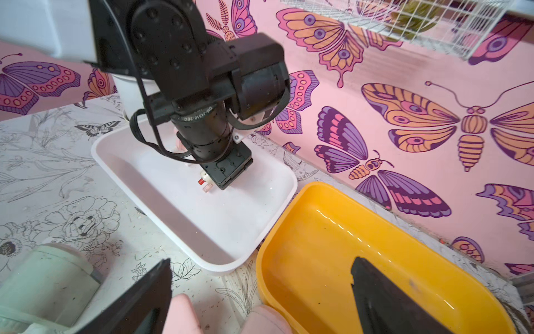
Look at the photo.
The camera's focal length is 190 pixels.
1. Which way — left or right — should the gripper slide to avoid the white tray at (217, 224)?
right
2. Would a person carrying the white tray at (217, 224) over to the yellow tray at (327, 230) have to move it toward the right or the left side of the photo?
right
